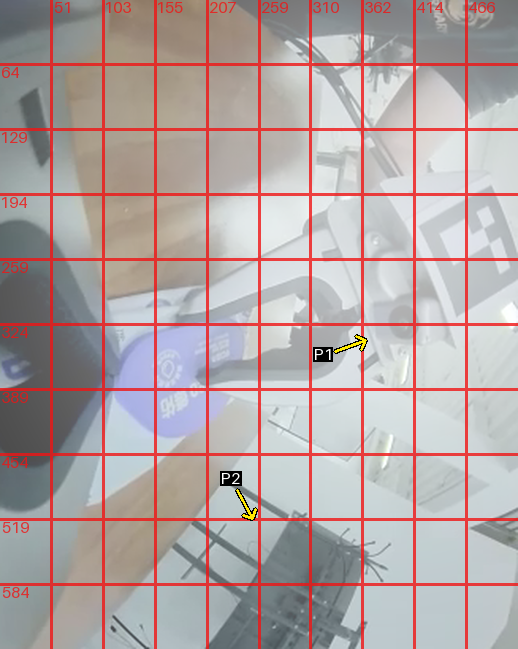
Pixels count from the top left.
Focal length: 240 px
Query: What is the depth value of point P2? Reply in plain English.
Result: Around 153.9 centimeters.
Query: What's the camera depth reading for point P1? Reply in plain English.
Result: 14.5 centimeters from the camera.
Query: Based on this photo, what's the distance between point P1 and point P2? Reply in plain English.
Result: About 207.0 centimeters apart.
